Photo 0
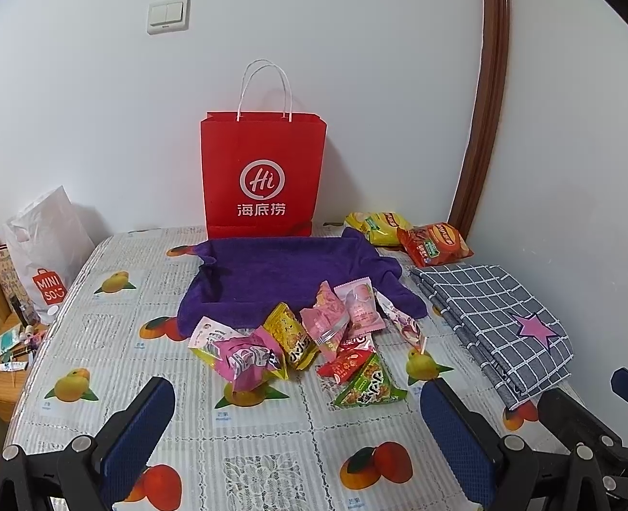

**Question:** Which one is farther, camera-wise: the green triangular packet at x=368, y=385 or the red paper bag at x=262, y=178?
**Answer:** the red paper bag

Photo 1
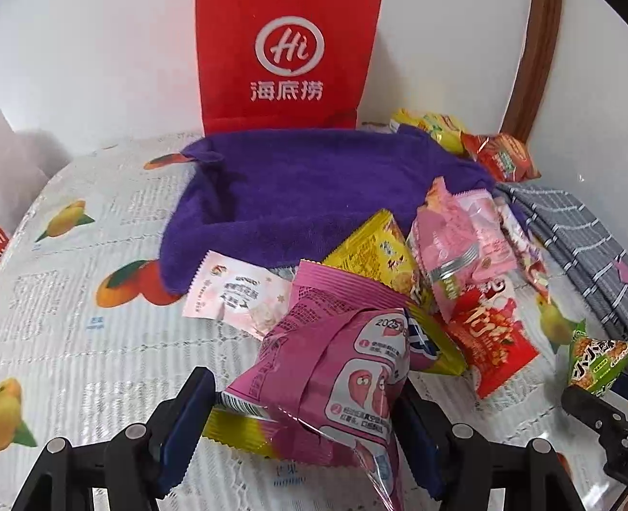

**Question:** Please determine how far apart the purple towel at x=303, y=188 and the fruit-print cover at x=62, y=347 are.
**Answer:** 27.4 centimetres

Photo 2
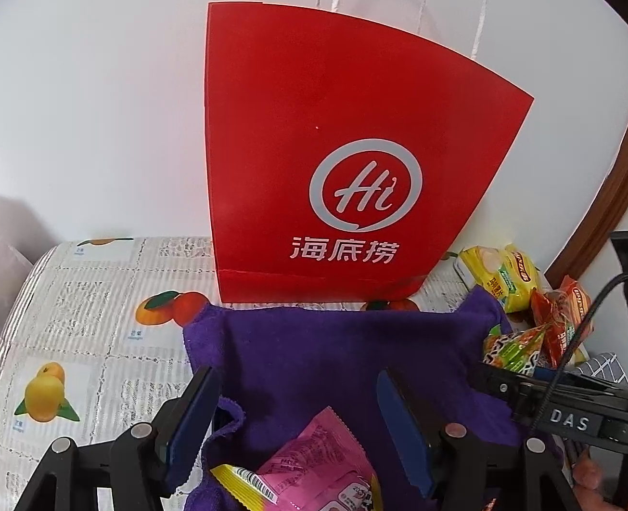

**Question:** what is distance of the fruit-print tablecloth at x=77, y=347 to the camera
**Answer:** 21.5 centimetres

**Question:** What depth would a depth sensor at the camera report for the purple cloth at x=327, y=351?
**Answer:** 26.1 centimetres

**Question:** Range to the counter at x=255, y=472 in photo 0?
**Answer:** 23.0 centimetres

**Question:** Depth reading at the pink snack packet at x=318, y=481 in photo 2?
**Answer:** 13.4 centimetres

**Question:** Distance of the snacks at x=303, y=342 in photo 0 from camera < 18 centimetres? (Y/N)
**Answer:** N

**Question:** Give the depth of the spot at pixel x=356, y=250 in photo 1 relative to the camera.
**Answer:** 19.8 centimetres

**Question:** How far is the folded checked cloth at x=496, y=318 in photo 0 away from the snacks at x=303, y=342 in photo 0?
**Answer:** 36.1 centimetres

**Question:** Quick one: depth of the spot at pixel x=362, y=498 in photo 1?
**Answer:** 11.1 centimetres

